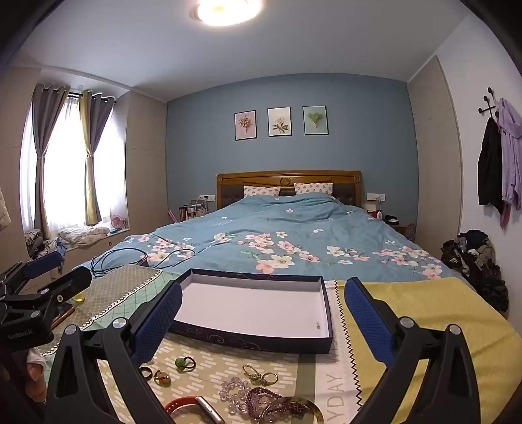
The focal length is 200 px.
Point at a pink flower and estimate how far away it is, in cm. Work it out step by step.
Position in the image: (310, 258)
Endpoints: (299, 255), (319, 260)
Span in the image = √((319 − 299)² + (260 − 255)²) = 21 px
Physical span ≈ 8.4 cm
Depth = focal length × physical span / span in the image = 200 × 8.4 / 21 = 80.0 cm
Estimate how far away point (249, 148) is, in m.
2.464
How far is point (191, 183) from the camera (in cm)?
276.9
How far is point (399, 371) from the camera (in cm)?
3.8
